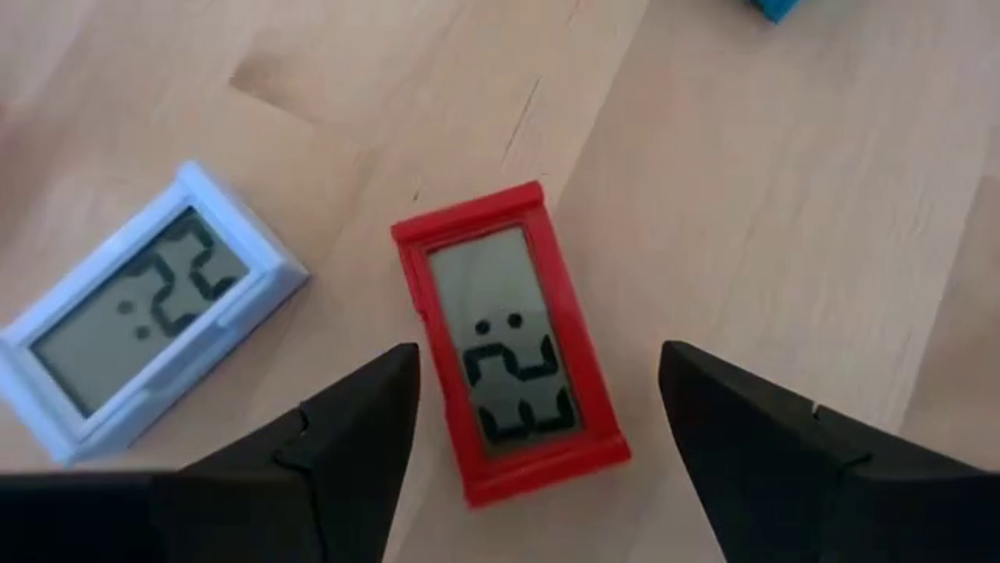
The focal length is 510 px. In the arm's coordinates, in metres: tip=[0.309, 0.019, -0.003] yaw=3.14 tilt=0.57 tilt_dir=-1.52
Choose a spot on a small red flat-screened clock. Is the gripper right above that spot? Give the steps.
Small red flat-screened clock: pixel (508, 340)
Going straight down, the gripper lands at: (546, 364)
Gap right in the picture ≈ -0.008 m
Gap up in the picture ≈ 0.005 m
Picture right, in the arm's axes = (cos(yaw), sin(yaw)) = (cos(3.14), sin(3.14)) = (-1.000, 0.002)
Picture up, in the arm's axes = (-sin(yaw), cos(yaw)) = (-0.002, -1.000)
Move = gap right · picture right + gap up · picture up = -0.008 · (-1.000, 0.002) + 0.005 · (-0.002, -1.000) = (0.008, -0.005) m
New position = tip + move = (0.309, 0.019) + (0.008, -0.005) = (0.317, 0.014) m
Length of the move = √(0.008² + (-0.005)²) = 0.009 m
Lined up (within 0.02 m)? 0.009 < 0.02, so yes
